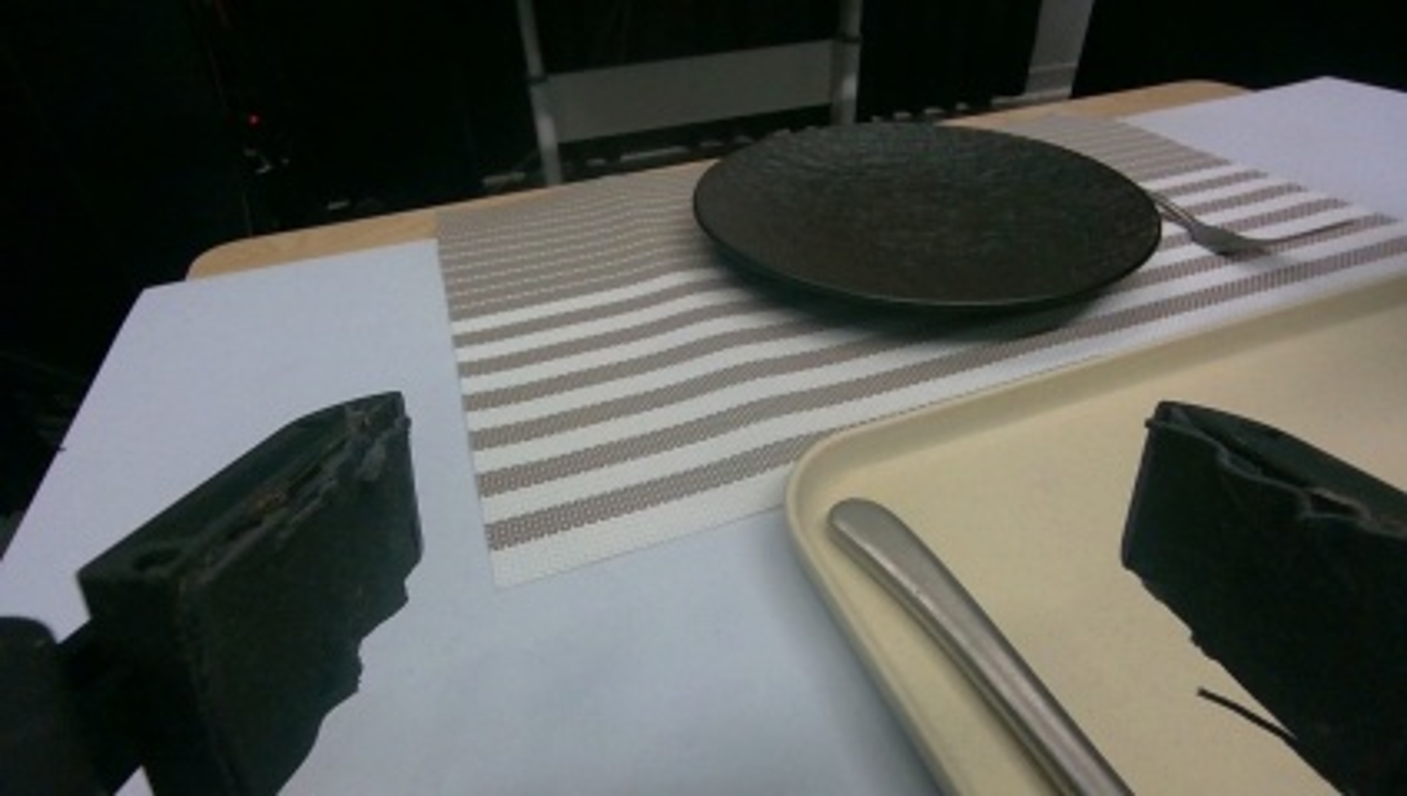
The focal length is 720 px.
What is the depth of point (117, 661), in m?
0.057
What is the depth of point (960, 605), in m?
0.178
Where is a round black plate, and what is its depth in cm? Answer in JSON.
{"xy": [920, 207], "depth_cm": 36.3}
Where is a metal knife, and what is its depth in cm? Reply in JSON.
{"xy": [970, 638], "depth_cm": 17.0}
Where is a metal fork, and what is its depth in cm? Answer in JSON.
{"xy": [1206, 227], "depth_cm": 34.7}
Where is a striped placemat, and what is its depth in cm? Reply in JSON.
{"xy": [632, 383], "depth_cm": 26.7}
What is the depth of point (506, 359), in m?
0.282
